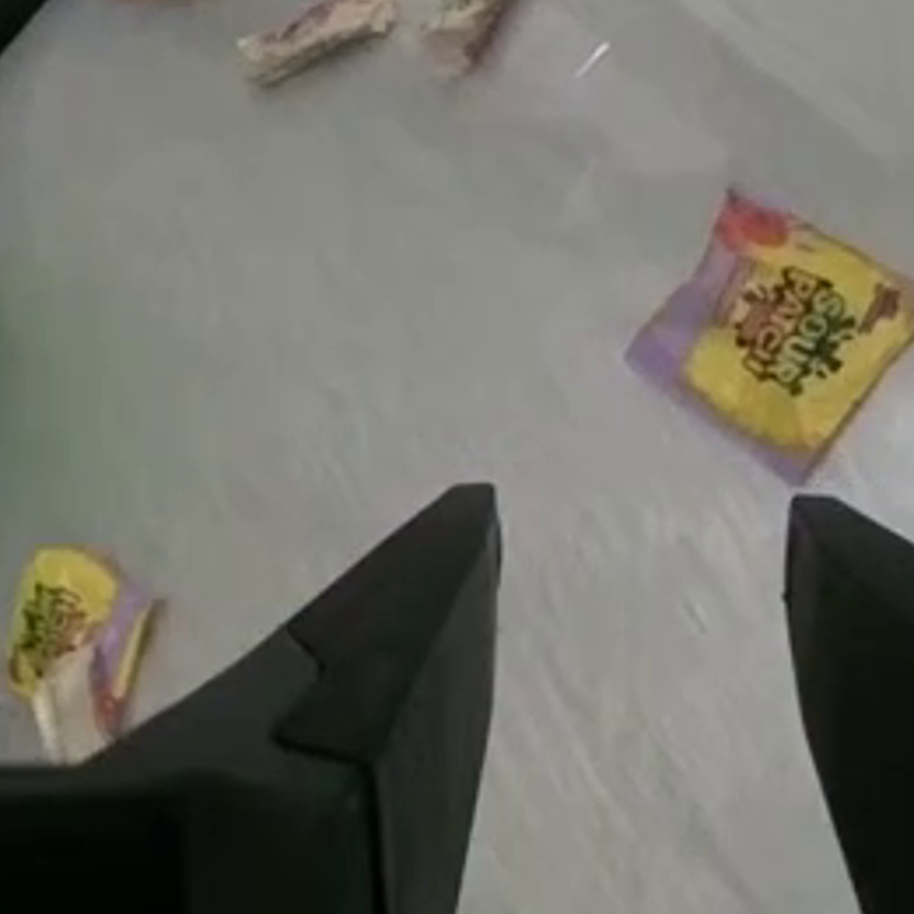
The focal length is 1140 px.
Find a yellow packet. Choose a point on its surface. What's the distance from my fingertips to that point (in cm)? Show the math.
Where the fingertips would meet: pixel (654, 533), depth ≈ 10.9 cm
Yellow packet: pixel (782, 334), depth ≈ 37.7 cm
Ahead = object depth - fingertip depth = 37.7 - 10.9 = 26.8 cm
Right of the fingertips ≈ 6.8 cm
Down from the fingertips ≈ -2.0 cm
Straight-line distance = √(ahead² + right² + down²) = √(26.8² + 6.8² + (-2.0)²) = 27.7 cm
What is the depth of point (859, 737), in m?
0.087
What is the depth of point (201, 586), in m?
0.473
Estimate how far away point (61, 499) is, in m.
0.530
